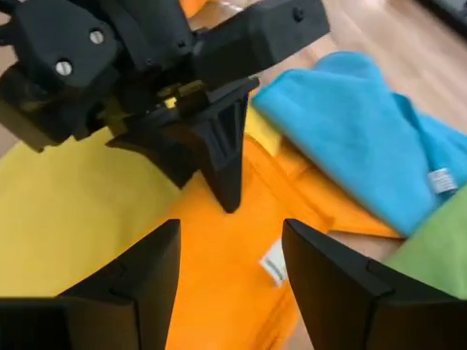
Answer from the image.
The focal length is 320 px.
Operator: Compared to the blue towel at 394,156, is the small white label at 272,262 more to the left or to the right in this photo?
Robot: left
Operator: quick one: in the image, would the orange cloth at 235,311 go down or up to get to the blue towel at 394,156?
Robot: up
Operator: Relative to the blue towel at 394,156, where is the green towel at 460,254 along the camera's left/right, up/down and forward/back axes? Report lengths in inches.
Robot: right by 1.1, down by 3.1 and back by 1.6
